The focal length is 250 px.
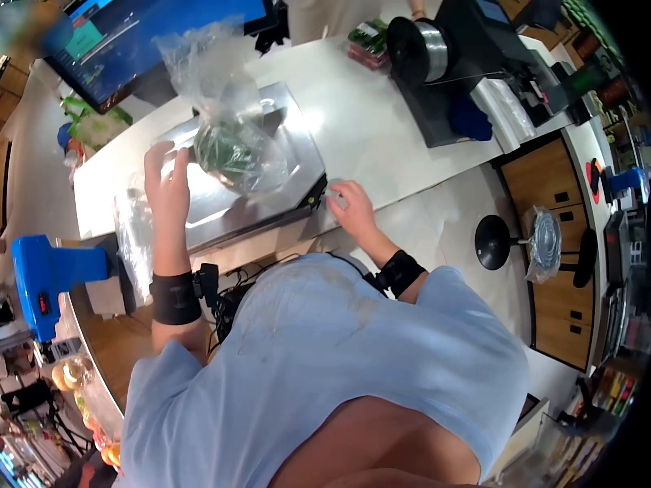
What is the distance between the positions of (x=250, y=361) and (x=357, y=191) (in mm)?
374

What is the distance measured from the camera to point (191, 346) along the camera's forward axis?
0.337m

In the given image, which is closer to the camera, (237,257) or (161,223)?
(161,223)

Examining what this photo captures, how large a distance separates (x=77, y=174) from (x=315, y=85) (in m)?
0.962

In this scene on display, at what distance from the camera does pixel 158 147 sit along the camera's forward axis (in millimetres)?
282

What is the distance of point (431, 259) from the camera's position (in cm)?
148.2

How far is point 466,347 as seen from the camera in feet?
0.673

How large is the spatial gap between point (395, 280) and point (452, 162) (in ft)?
1.430

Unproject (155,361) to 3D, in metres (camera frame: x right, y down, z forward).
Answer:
(-0.226, 0.166, 0.259)

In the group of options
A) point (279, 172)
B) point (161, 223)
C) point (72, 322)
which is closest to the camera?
point (161, 223)

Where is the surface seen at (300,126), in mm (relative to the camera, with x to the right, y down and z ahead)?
(-66, -351, 692)

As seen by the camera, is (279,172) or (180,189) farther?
(279,172)

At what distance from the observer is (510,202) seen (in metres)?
1.544

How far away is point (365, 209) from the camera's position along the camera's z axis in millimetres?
491

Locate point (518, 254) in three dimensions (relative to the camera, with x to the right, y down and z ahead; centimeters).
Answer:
(145.2, 8.4, 144.9)

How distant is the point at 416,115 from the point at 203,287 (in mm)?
687

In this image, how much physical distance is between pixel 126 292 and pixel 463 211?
178.8 centimetres

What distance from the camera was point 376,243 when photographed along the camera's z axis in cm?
48.6

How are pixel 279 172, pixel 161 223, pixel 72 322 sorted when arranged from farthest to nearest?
pixel 72 322 > pixel 279 172 > pixel 161 223

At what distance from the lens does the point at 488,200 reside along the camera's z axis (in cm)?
147.7

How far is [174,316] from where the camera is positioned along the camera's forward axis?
30.9 cm

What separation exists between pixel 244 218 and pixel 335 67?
1.964ft

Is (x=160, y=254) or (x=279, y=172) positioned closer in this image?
(x=160, y=254)
